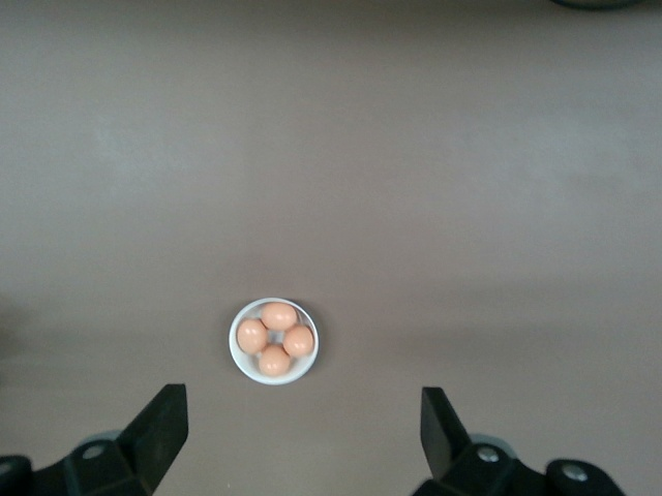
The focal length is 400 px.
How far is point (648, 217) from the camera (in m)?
0.588
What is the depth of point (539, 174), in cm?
57.5
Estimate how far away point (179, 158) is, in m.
0.554
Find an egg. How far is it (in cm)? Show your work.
Position in the image: (251, 331)
Edges: (252, 319), (252, 353)
Apparent span = 353 − 319 = 34 px
True span ≈ 4.8 cm
Depth = focal length × true span ÷ apparent span = 400 × 4.8 ÷ 34 = 56.5 cm
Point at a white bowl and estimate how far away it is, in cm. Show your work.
Position in the image: (246, 362)
Edges: (273, 298), (273, 384)
Apparent span = 384 − 298 = 86 px
True span ≈ 11.9 cm
Depth = focal length × true span ÷ apparent span = 400 × 11.9 ÷ 86 = 55.3 cm
